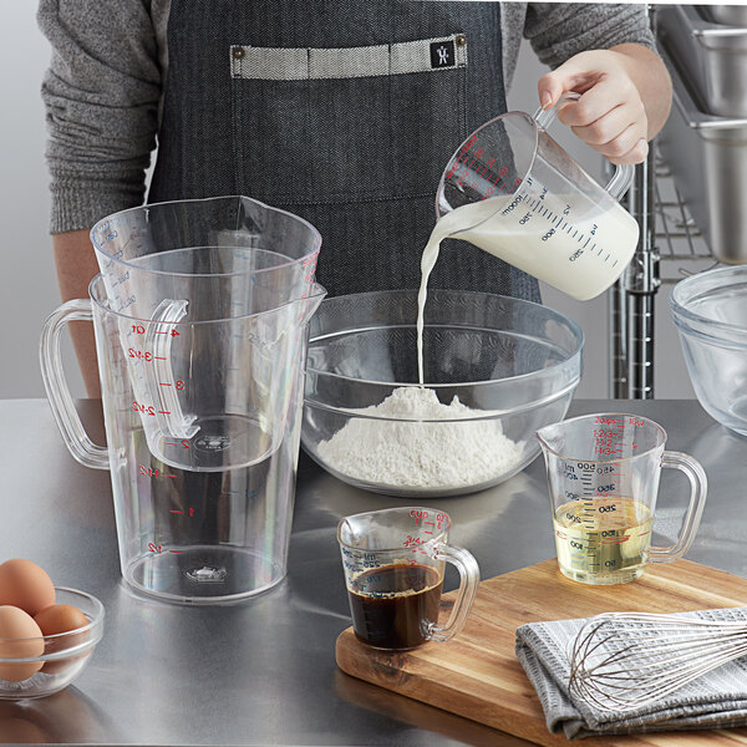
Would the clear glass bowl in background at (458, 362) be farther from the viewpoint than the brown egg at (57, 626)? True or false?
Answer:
true
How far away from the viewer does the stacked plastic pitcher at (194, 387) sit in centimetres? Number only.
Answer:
116
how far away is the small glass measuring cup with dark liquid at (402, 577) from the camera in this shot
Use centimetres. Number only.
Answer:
111
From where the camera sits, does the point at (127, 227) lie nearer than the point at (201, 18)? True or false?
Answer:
true
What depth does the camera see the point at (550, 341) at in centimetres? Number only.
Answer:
143
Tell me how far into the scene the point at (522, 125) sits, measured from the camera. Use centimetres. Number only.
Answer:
129
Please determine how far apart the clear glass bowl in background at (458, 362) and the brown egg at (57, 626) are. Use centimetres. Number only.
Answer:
50
